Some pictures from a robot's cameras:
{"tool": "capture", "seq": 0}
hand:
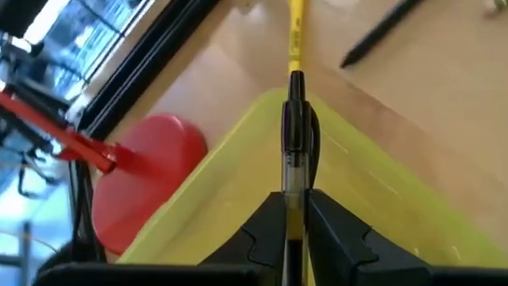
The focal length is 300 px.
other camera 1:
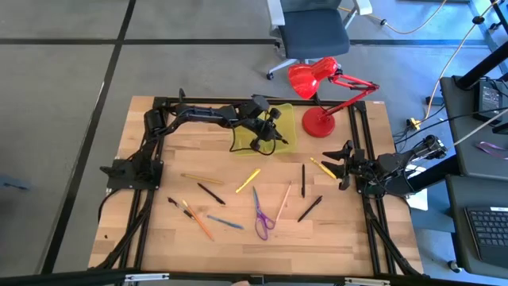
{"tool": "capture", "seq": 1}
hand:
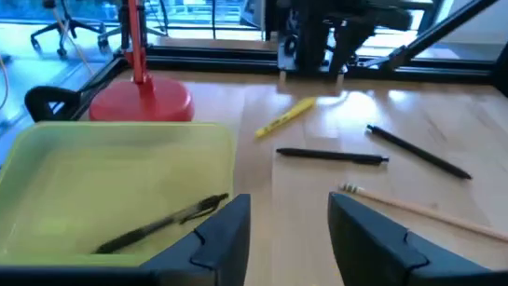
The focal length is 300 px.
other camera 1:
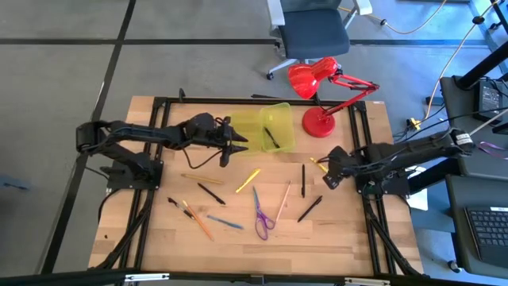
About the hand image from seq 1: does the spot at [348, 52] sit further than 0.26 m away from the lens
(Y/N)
Y
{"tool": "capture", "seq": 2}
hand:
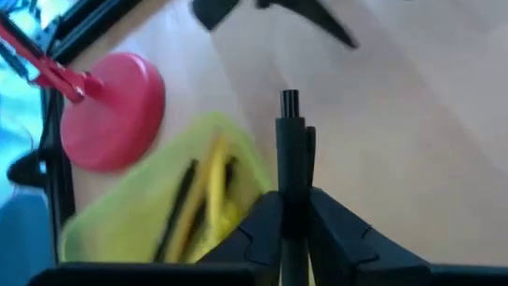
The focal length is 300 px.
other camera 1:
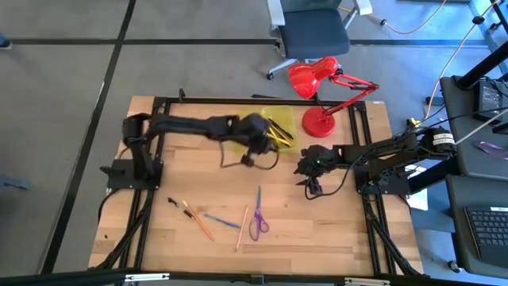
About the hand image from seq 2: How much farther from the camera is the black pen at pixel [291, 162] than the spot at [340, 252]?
0.032 m
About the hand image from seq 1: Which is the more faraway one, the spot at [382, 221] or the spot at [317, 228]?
the spot at [317, 228]
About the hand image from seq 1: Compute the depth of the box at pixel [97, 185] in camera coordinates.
0.342 m
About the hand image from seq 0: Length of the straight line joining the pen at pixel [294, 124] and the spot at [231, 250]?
0.055 m
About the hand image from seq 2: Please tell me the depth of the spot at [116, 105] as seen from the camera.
0.343 m
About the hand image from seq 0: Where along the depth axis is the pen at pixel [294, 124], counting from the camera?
0.106 m
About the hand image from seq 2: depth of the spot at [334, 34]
0.214 m
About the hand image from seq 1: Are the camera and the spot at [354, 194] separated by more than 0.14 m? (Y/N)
Y
